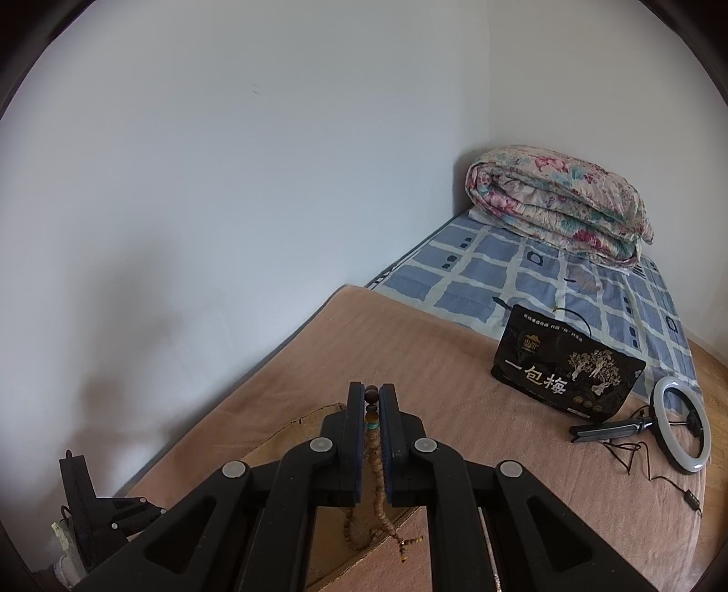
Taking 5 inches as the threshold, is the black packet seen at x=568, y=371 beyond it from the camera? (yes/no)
Yes.
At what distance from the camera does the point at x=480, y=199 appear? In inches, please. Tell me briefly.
The range from the camera to the point at x=480, y=199 is 34.7 inches.
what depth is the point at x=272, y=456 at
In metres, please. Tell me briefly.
Looking through the camera, the point at x=272, y=456 is about 0.309 metres away.
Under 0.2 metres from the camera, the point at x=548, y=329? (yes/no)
No.
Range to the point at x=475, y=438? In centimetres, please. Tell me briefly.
In camera coordinates, the point at x=475, y=438 has a depth of 35.4 centimetres.
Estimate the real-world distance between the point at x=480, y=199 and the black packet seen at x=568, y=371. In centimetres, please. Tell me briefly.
The distance from the point at x=480, y=199 to the black packet seen at x=568, y=371 is 75.1 centimetres.
